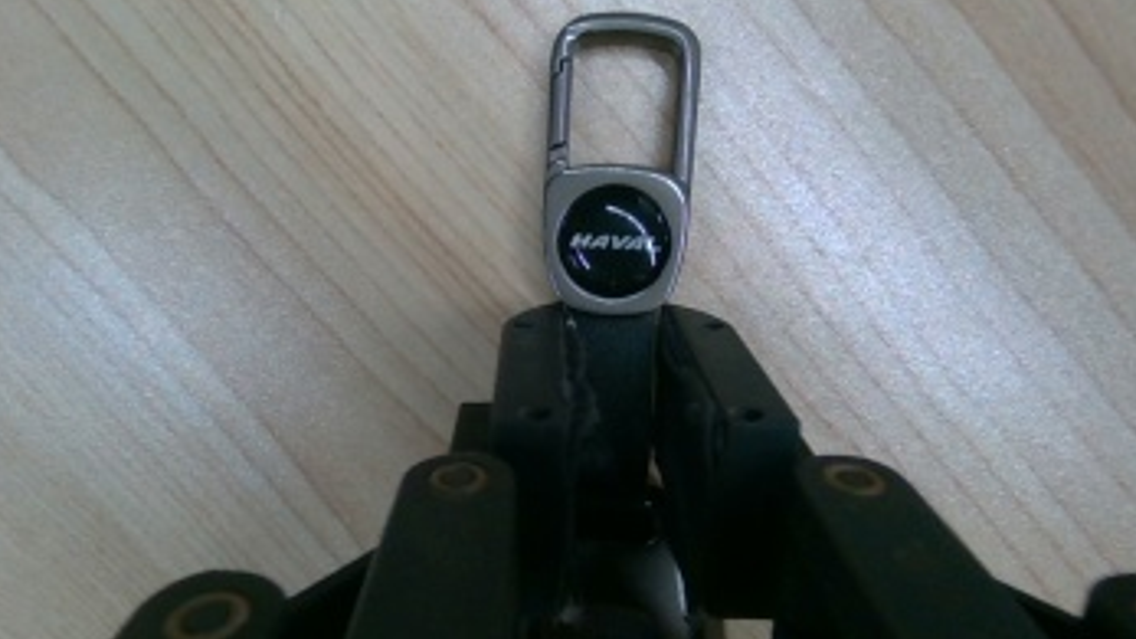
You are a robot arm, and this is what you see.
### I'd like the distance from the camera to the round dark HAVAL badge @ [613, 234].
8.3 cm

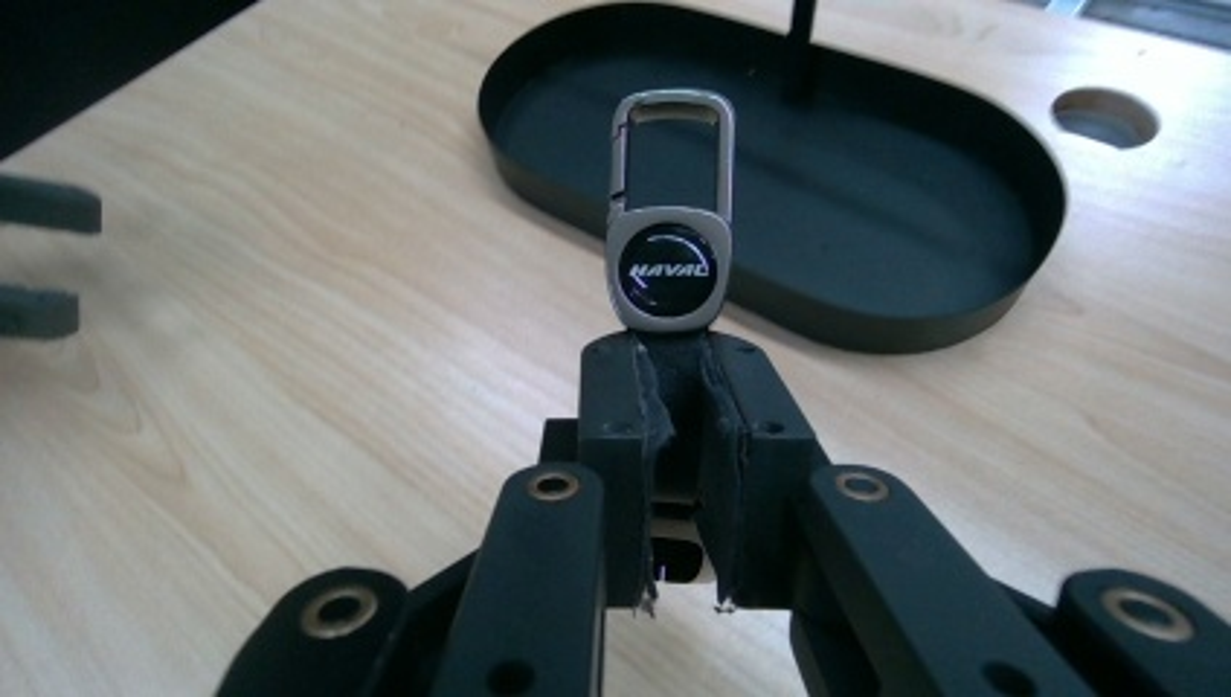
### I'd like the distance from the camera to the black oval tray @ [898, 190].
31.5 cm

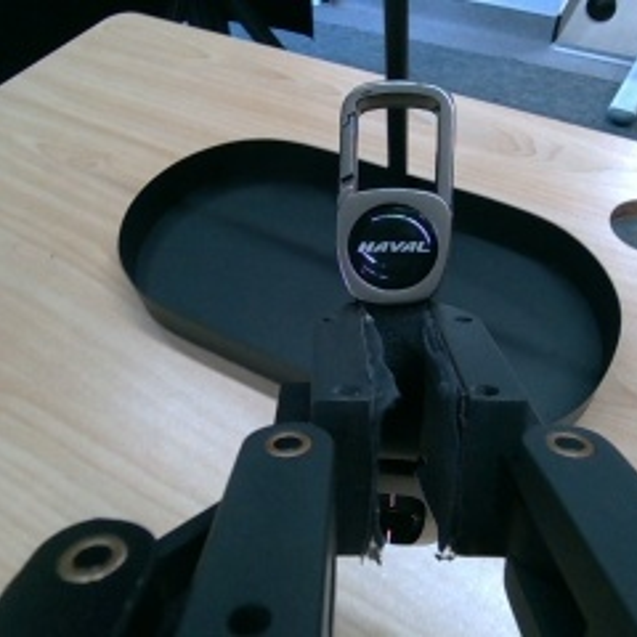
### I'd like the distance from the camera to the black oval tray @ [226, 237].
38.2 cm

